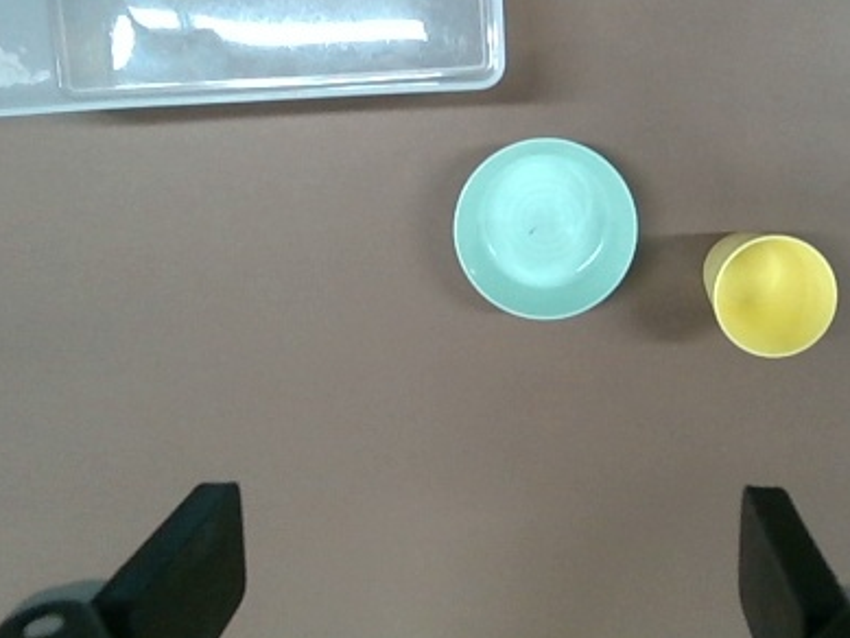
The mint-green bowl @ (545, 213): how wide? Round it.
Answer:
Something like 12 cm.
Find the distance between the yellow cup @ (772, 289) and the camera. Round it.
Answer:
It's 58 cm away.
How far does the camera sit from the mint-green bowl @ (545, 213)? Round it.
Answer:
About 59 cm.
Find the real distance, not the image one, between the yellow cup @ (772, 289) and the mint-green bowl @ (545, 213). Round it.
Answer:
Close to 16 cm.
